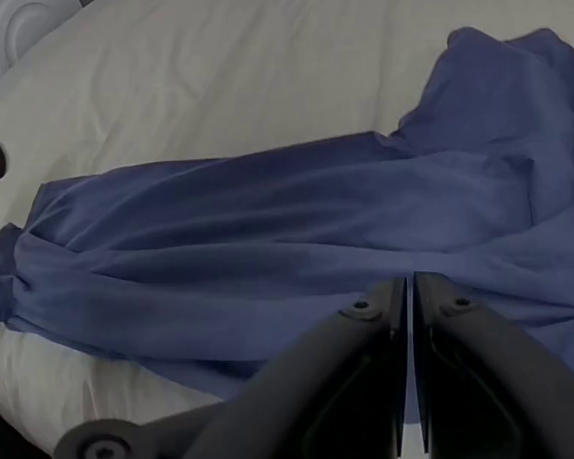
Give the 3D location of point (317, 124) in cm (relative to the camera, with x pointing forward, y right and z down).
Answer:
(39.1, 2.8, -9.8)

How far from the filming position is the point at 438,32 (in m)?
0.411

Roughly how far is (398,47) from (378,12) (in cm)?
10.5

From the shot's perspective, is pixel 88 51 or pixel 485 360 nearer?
pixel 485 360

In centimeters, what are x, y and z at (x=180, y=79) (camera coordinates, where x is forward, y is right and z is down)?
(55.2, -15.2, -19.2)

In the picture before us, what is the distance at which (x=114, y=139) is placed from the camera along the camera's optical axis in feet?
1.691

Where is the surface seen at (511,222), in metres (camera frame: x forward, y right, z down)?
(0.240, 0.137, 0.001)

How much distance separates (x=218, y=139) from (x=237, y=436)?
0.395 metres

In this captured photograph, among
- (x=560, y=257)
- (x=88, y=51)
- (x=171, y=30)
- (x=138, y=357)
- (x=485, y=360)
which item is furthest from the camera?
(x=88, y=51)

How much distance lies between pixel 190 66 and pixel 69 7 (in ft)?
3.661

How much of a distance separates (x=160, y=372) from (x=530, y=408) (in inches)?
10.74

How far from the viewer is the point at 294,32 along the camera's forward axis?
1.725 ft

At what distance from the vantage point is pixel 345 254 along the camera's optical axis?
0.267 m

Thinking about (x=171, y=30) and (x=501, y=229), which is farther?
(x=171, y=30)

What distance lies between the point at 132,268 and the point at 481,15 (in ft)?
1.442

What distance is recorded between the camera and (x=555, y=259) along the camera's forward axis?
0.207 m

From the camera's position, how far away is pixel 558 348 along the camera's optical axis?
0.184m

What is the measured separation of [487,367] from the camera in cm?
6.8

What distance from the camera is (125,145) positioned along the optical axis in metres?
0.497

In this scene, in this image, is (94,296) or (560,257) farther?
(94,296)

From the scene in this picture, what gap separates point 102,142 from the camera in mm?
524

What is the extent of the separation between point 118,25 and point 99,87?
312mm

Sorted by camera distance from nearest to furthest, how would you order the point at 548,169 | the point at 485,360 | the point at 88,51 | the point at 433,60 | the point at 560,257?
the point at 485,360, the point at 560,257, the point at 548,169, the point at 433,60, the point at 88,51
